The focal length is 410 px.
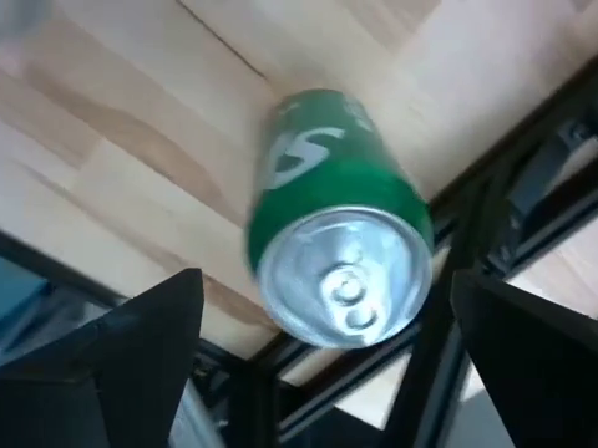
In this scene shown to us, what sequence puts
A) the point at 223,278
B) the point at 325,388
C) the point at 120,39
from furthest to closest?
1. the point at 325,388
2. the point at 223,278
3. the point at 120,39

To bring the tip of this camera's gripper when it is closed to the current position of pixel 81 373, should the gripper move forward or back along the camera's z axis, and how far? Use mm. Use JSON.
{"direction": "back", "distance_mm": 52}

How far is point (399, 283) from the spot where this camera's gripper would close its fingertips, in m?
0.028

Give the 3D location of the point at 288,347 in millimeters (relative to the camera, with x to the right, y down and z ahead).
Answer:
(-8, 93, 305)

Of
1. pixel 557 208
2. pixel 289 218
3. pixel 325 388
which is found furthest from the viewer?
pixel 325 388

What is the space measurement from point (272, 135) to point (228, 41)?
2.38 inches

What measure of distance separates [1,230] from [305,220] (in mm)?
236

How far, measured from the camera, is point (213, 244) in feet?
0.874

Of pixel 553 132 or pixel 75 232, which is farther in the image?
pixel 75 232

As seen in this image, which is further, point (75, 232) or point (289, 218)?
point (75, 232)

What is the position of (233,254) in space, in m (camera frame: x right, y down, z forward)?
(-0.044, 0.020, 0.271)

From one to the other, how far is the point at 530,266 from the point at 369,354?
0.425ft

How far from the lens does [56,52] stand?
0.200 meters

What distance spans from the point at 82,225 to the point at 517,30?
0.272 m

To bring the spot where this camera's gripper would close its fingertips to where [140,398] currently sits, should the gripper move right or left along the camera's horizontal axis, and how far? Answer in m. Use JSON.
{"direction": "left", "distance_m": 0.039}

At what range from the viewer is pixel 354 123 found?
0.523ft

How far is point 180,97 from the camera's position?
0.215 metres

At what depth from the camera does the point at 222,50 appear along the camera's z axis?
20.3 centimetres

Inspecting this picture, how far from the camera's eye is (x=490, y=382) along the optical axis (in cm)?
9.1

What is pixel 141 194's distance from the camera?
0.245m

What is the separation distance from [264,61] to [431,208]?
133 mm

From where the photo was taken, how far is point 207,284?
0.933 ft

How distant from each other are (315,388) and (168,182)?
0.208 metres

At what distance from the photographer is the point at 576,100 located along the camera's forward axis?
20.6 cm

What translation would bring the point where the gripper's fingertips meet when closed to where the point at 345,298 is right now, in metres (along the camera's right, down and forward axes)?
(0.004, 0.006, 0.017)

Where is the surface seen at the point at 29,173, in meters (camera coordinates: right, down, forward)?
(-0.158, -0.030, 0.235)

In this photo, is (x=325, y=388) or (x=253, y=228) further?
(x=325, y=388)
